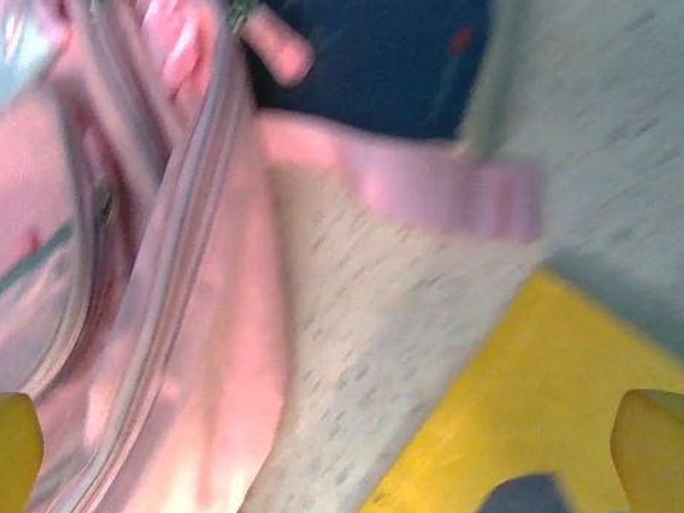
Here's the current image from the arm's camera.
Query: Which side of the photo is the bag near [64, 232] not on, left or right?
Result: right
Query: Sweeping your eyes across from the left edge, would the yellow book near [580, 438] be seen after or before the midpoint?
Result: after
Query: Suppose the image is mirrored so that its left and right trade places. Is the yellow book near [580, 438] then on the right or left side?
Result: left
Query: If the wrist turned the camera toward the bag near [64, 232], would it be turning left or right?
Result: left
